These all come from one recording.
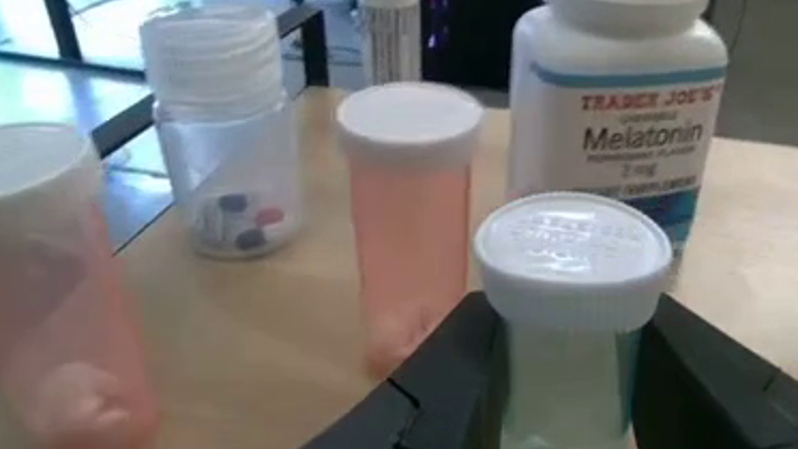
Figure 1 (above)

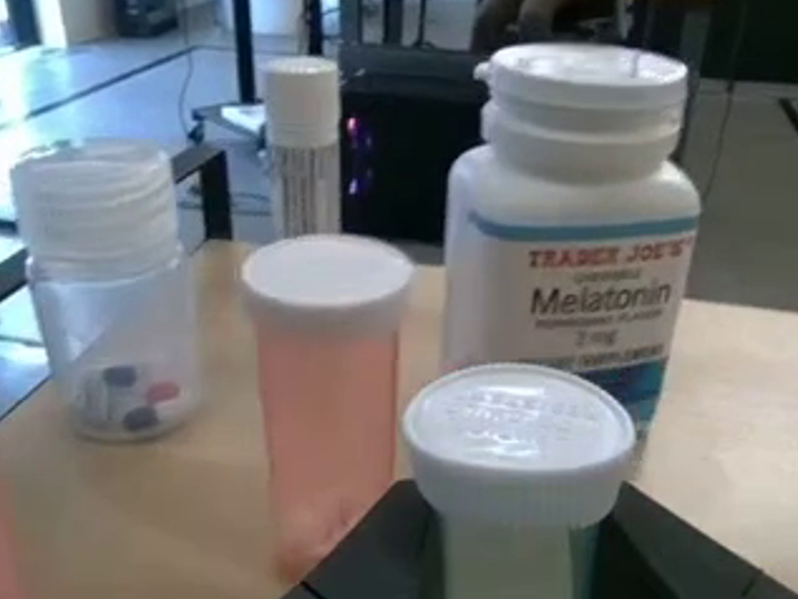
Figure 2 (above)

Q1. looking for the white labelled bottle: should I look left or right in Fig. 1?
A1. right

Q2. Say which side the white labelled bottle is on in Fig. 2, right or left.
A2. right

